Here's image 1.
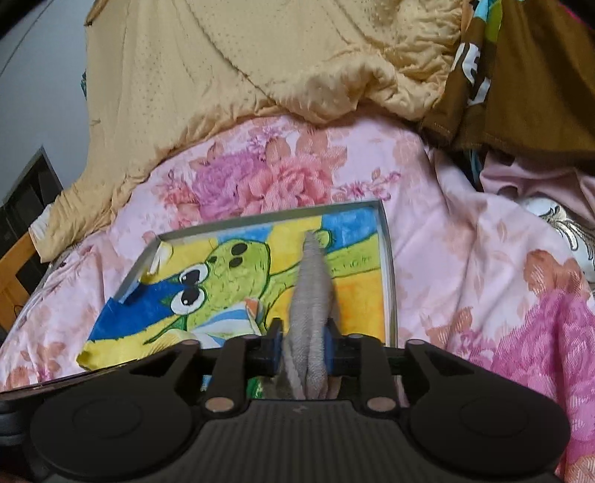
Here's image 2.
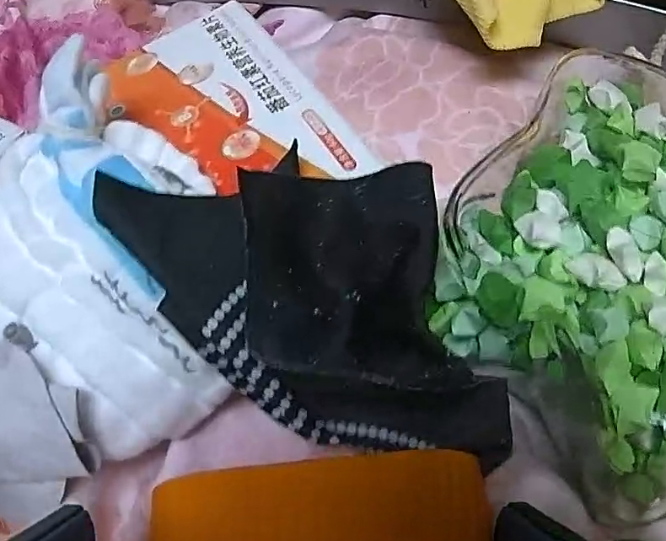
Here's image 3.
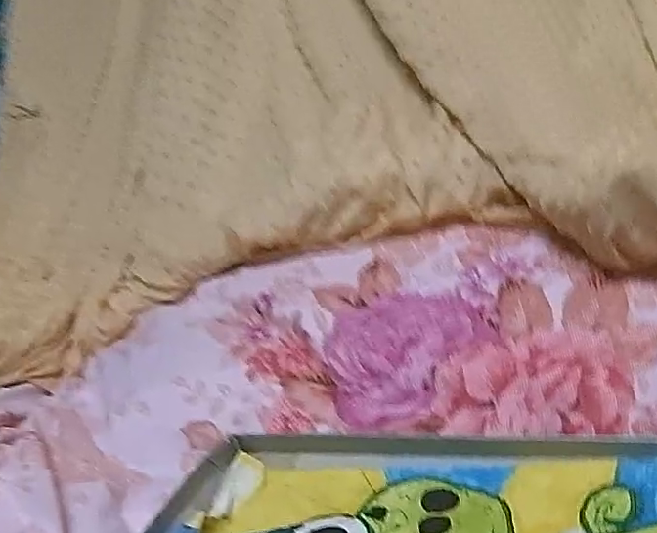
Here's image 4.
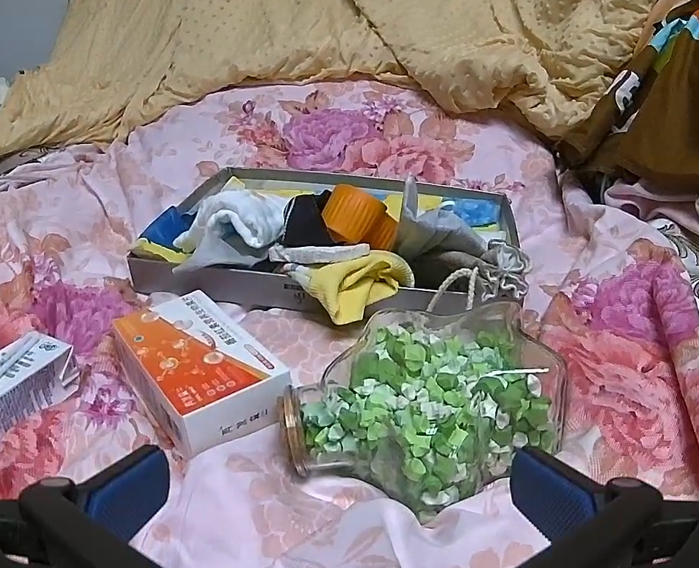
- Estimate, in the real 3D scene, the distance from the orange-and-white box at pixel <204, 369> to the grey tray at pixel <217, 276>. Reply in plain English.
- The direct distance between the orange-and-white box at pixel <204, 369> and the grey tray at pixel <217, 276> works out to 0.142 m.
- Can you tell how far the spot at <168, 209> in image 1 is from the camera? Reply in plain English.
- The camera is separated from the spot at <168, 209> in image 1 by 0.437 m.
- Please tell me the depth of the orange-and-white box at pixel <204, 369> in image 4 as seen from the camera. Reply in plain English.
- The range from the camera to the orange-and-white box at pixel <204, 369> in image 4 is 0.320 m.
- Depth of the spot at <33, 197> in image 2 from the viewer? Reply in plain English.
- Measured from the camera, the spot at <33, 197> in image 2 is 0.175 m away.
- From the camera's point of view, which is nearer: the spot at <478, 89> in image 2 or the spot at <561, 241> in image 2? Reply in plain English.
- Comparing the spot at <478, 89> in image 2 with the spot at <561, 241> in image 2, the nearer to the camera is the spot at <561, 241> in image 2.
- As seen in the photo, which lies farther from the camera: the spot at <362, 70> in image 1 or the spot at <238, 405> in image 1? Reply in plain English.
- Checking the spot at <362, 70> in image 1 against the spot at <238, 405> in image 1, the farther from the camera turns out to be the spot at <362, 70> in image 1.
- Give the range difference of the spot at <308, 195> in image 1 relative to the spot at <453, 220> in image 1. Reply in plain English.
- Depth-wise, the spot at <308, 195> in image 1 exceeds the spot at <453, 220> in image 1 by 0.087 m.
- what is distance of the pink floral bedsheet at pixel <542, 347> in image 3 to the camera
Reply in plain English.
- The depth at the pink floral bedsheet at pixel <542, 347> in image 3 is 0.527 m.
